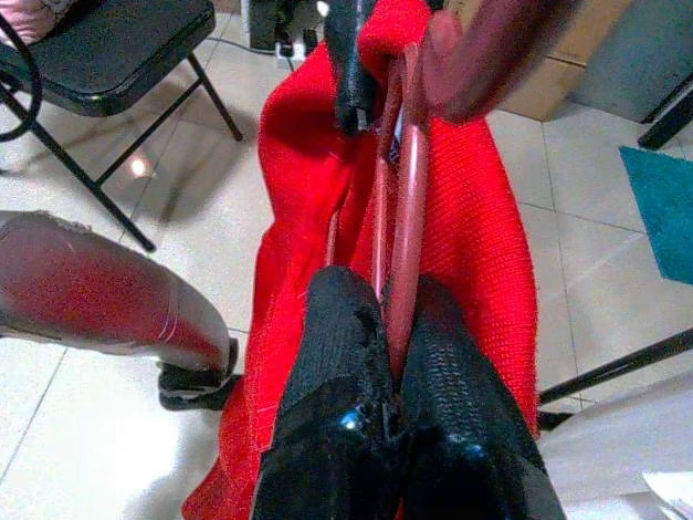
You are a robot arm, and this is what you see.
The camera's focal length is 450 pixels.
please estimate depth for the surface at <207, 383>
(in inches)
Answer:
22.7 inches or so.
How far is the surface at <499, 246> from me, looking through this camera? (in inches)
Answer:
I'd estimate 3.7 inches.
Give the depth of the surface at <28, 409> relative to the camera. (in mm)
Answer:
Somewhere near 812 millimeters.
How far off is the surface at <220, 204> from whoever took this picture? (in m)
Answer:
Roughly 1.059 meters.
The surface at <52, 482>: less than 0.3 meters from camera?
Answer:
No
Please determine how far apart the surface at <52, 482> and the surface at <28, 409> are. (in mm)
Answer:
139 millimeters
